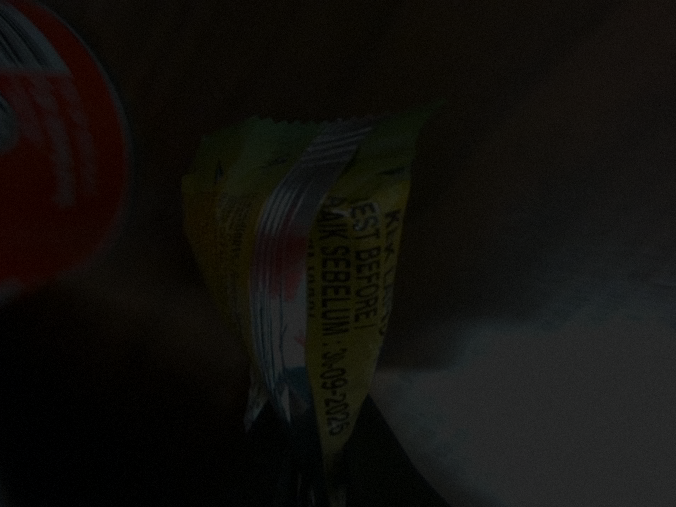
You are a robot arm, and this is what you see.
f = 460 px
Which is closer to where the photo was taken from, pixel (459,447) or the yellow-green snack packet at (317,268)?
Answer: The yellow-green snack packet at (317,268)
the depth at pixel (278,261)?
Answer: ~6.5cm
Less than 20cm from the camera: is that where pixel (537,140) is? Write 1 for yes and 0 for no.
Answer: 1
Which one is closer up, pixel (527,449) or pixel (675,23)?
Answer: Pixel (675,23)
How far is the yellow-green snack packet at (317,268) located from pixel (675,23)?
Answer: ~6.9cm
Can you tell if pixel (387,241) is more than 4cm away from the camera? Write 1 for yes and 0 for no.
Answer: 1
